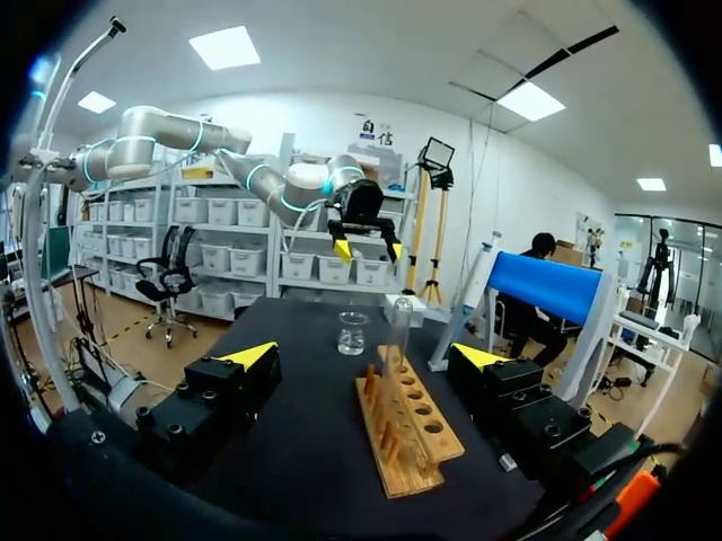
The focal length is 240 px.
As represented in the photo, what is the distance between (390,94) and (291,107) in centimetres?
113.7

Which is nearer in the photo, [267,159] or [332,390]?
[332,390]

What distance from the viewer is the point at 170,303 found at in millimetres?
1816

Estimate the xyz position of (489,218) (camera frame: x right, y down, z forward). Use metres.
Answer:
(1.533, -0.564, 2.649)

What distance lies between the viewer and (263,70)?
1.705m

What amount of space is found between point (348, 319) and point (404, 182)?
2224 mm

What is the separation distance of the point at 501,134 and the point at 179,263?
3.939 metres

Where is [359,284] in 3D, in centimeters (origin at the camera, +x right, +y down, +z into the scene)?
(-5.7, 18.3, 206.3)

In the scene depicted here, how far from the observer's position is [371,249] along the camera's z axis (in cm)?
234.8

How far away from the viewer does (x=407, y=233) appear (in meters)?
2.293

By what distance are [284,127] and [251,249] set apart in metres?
1.399

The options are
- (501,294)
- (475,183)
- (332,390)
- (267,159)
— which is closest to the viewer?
(332,390)

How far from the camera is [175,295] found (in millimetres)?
1384

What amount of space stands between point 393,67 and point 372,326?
91.12 inches

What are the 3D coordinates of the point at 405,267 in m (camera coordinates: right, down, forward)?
(0.408, 0.044, 2.432)

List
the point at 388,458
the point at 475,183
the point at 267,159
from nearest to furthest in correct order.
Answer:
the point at 388,458
the point at 267,159
the point at 475,183

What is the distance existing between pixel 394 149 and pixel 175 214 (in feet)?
7.945

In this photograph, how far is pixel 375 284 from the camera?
2.062 m

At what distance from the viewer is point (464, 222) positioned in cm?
259.5

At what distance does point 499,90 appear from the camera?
1.661 meters

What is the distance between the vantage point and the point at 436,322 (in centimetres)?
73.7

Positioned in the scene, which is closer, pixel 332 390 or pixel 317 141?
pixel 332 390

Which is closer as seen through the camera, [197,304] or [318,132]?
[197,304]
